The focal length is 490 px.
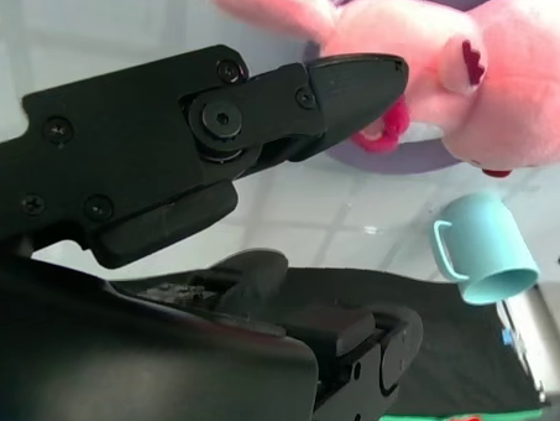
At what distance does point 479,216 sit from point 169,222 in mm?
443

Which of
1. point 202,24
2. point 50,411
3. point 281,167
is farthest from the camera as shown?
point 281,167

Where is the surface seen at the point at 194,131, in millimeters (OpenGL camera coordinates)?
(-14, 13, -85)

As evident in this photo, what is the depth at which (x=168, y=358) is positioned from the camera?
66 millimetres

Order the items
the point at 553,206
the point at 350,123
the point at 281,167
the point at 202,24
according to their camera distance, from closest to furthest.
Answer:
the point at 350,123, the point at 202,24, the point at 281,167, the point at 553,206

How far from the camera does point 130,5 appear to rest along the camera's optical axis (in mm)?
306

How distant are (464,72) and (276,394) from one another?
0.654 feet

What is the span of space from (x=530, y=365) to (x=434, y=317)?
0.985 ft

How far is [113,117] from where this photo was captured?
78 millimetres

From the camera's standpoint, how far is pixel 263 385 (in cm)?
7.5

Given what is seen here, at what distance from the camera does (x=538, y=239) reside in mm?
587

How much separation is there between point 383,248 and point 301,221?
12.2cm

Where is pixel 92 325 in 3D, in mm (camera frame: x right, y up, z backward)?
(-23, -14, -63)

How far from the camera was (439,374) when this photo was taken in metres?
0.944

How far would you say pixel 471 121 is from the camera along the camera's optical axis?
26.4cm

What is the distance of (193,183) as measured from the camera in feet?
0.277

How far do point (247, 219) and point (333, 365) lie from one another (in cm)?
38.0

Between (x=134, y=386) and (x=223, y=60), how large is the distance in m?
0.057

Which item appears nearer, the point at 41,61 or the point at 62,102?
the point at 62,102

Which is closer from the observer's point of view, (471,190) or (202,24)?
(202,24)

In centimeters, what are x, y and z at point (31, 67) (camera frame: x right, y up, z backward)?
(-15.8, 9.0, -33.3)

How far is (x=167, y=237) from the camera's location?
0.274 ft

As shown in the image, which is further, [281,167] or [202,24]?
[281,167]
